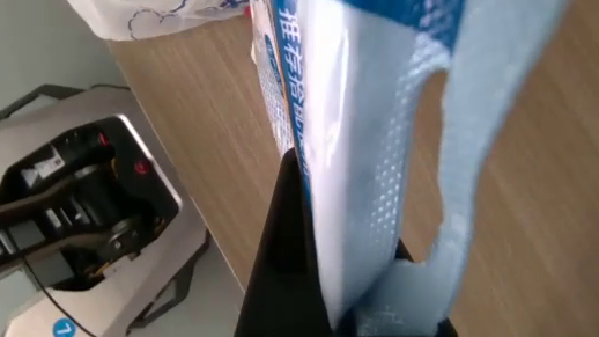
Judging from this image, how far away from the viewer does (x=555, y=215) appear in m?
0.349

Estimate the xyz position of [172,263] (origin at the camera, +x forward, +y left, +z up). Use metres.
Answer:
(0.820, 0.281, -0.211)

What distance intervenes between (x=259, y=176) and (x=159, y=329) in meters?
0.838

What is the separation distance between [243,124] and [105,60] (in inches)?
36.40

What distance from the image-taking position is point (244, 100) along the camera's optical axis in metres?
0.335

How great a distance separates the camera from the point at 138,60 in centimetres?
33.1

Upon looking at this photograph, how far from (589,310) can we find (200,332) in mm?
892

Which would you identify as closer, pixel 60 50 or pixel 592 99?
pixel 592 99

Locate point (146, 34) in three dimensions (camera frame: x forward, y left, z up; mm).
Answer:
(329, 136, 119)

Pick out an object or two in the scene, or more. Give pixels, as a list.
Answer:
- pouch [365, 110]

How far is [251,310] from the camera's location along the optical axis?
0.257 ft

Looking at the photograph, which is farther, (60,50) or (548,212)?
(60,50)

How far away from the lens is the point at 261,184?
0.328 m

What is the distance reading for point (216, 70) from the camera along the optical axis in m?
0.337

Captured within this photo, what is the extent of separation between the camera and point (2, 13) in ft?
3.412

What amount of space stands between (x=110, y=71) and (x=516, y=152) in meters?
1.053

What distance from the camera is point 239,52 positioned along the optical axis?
0.340 metres
